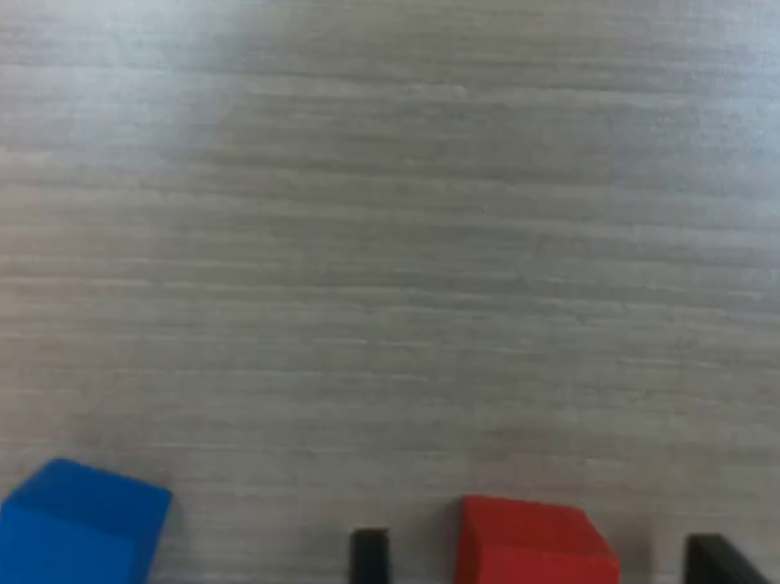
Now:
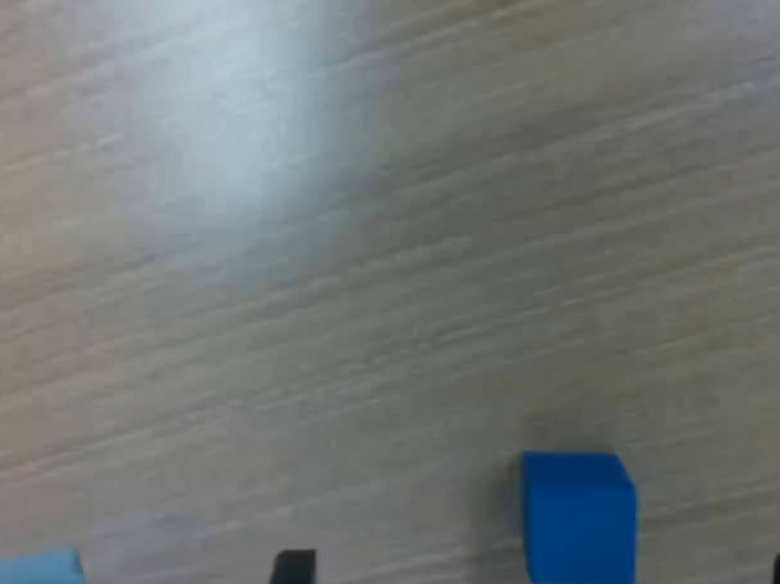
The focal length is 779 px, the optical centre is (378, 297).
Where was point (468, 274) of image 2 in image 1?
[58, 206]
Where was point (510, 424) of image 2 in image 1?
[54, 417]
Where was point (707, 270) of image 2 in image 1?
[350, 297]
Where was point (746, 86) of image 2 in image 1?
[458, 90]
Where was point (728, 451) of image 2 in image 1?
[308, 523]
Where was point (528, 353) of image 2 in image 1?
[105, 332]
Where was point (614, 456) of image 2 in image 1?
[170, 493]
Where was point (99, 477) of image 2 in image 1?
out of view
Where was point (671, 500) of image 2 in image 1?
[224, 565]
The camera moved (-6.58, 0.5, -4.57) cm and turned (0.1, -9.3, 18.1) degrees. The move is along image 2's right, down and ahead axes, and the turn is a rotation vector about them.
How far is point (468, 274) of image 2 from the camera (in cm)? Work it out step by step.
Match in image 1: (58, 206)
Lens distortion: small
With the camera's turn undone = (58, 206) rotated by (-0.1, 9.3, -18.1) degrees = (185, 291)
Shift in x = 185 − 468 = -283 px
Pixels from centre = 185 − 378 = -193 px
Depth = (focal length × move right − pixels from centre × move ahead) / shift = (779 × (-6.58) − (-193) × (-4.57)) / (-283) = (-5125.82 − 882.01) / (-283) = -6007.83 / (-283) = 21.2 cm
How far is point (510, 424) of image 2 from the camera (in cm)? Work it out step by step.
Match in image 1: (54, 417)
Lens distortion: small
With the camera's turn undone = (54, 417) rotated by (-0.1, 9.3, -18.1) degrees = (242, 484)
Shift in x = 242 − 510 = -268 px
Pixels from centre = 242 − 378 = -136 px
Depth = (focal length × move right − pixels from centre × move ahead) / shift = (779 × (-6.58) − (-136) × (-4.57)) / (-268) = (-5125.82 − 621.52) / (-268) = -5747.34 / (-268) = 21.4 cm
